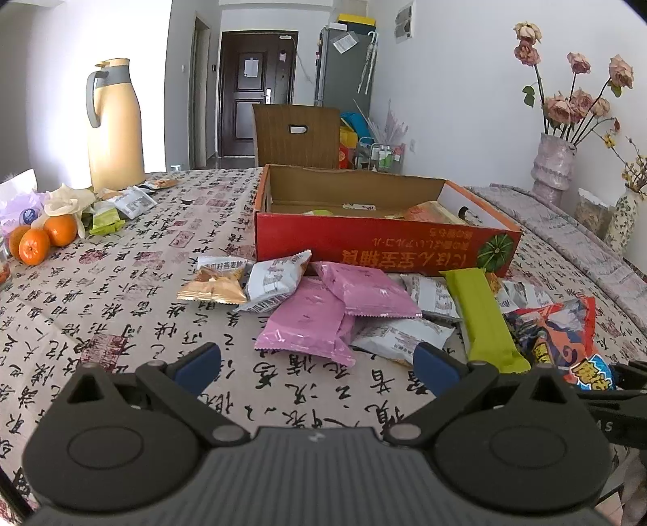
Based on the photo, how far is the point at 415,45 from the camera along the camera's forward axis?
5.370 ft

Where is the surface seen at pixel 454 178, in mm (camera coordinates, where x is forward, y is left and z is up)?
(1417, -713, 482)

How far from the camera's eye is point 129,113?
496 mm

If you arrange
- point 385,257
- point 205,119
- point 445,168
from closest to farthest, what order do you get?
point 385,257 < point 445,168 < point 205,119

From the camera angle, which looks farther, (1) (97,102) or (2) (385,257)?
(1) (97,102)

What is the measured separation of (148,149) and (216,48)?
2.443m

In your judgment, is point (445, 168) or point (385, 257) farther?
point (445, 168)

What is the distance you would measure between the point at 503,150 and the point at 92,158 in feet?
4.576

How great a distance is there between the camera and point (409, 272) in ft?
1.086

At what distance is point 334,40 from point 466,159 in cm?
215.1

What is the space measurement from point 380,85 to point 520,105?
1.967 meters

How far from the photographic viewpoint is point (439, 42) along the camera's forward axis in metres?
1.347

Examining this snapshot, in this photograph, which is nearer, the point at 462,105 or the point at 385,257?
the point at 385,257

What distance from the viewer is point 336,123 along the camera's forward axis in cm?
123.4

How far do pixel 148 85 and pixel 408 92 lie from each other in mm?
2210

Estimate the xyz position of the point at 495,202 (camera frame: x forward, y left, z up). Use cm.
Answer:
(67.4, -46.1, 17.5)

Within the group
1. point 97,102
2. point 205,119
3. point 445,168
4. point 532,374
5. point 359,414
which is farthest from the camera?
point 205,119

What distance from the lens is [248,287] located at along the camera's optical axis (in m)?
0.254

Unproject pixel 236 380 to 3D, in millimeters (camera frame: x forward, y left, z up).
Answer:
(197, 57, -77)

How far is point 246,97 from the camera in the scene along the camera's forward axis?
4064 millimetres

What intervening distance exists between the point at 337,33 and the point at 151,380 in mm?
3331

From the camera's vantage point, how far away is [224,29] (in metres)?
3.357

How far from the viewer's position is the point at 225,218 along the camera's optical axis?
1.438ft
